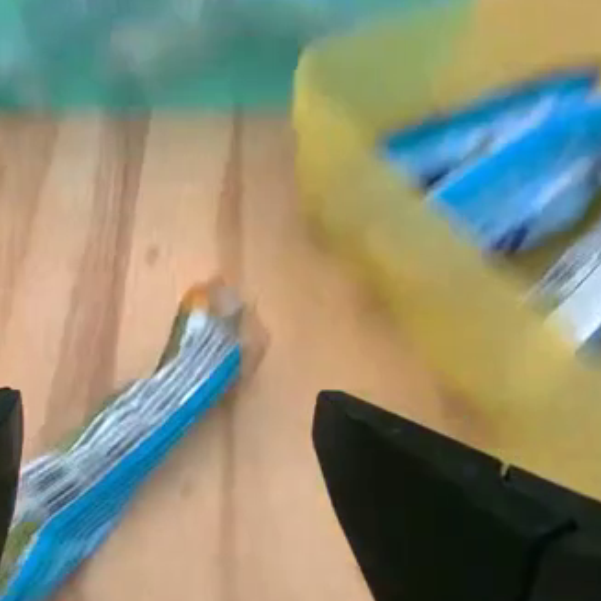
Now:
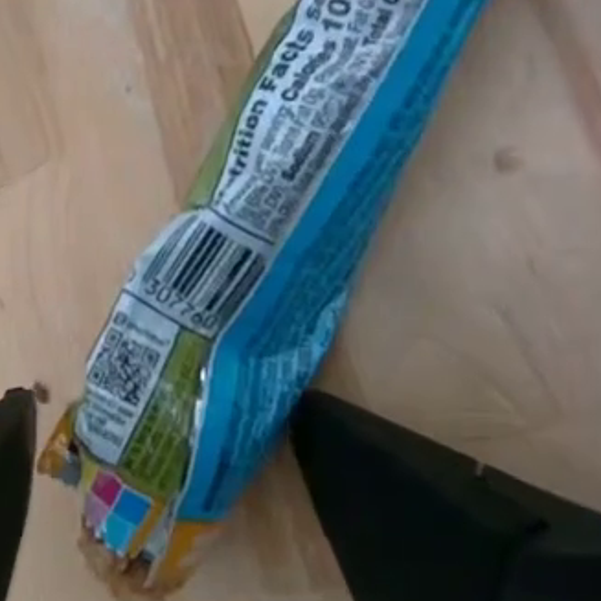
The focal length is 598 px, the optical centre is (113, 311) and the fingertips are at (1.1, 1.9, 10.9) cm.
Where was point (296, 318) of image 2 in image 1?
[86, 525]
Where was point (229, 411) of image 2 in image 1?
[38, 561]
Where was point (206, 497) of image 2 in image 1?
out of view
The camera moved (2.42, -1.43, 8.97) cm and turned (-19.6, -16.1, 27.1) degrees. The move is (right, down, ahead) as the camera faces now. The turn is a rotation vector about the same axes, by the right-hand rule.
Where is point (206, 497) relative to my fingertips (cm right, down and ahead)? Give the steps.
Match in image 1: out of view, so can't triangulate
Depth: about 9.1 cm
Right of the camera = (x - centre x) * depth / focal length = (206 - 113) * 9.1 / 598 = 1.4 cm
Down from the camera = (y - centre y) * depth / focal length = (497 - 311) * 9.1 / 598 = 2.8 cm
From the fingertips = (right, down, depth) - fingertips = (1.4, 2.8, 9.1) - (1.1, 1.9, 10.9) = (0.3, 0.9, -1.8) cm
Would closing now pinch that exact spot? yes
